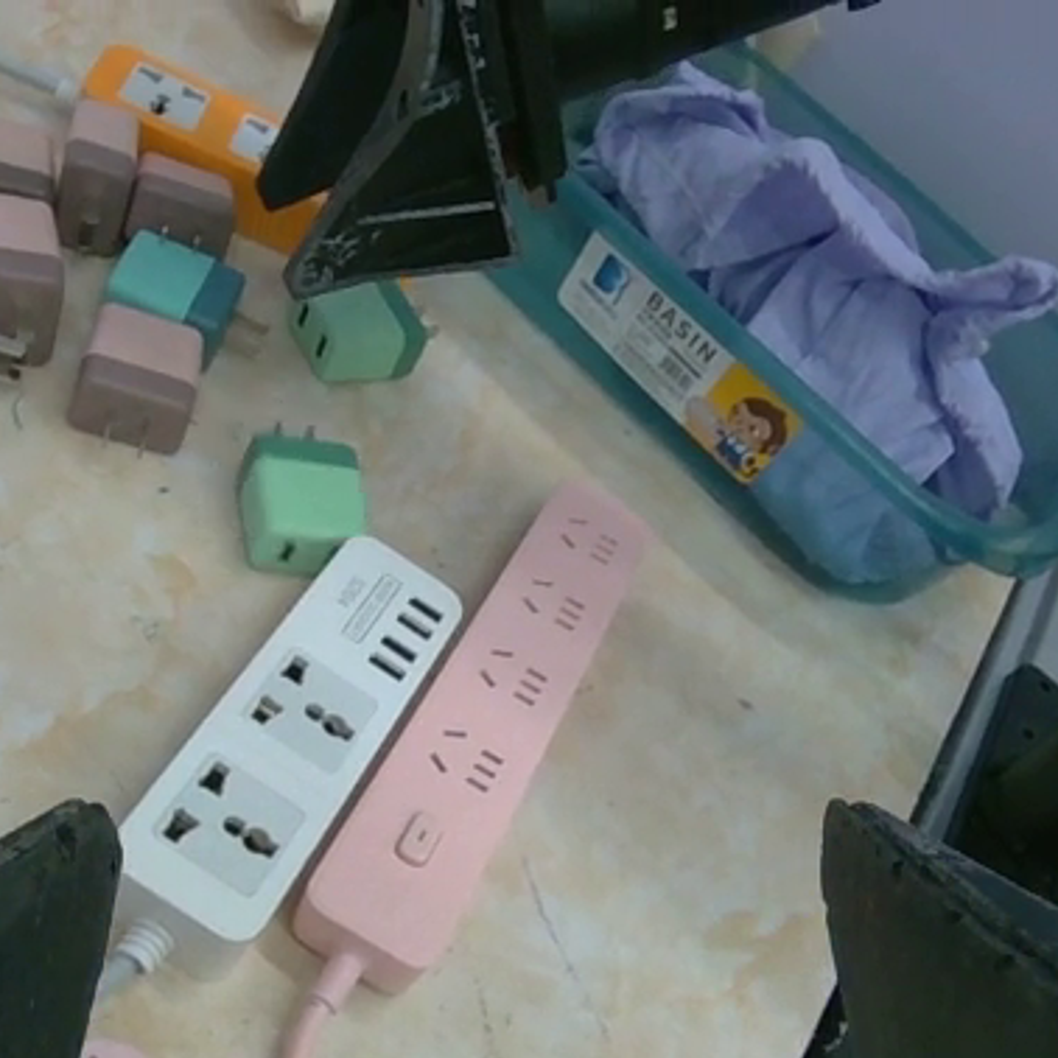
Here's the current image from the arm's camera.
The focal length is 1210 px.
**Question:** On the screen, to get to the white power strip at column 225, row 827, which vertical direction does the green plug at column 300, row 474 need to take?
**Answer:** down

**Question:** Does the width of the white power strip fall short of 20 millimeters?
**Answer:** No.

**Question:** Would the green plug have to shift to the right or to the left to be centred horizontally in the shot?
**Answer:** right

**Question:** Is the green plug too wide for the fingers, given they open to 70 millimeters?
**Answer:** No.

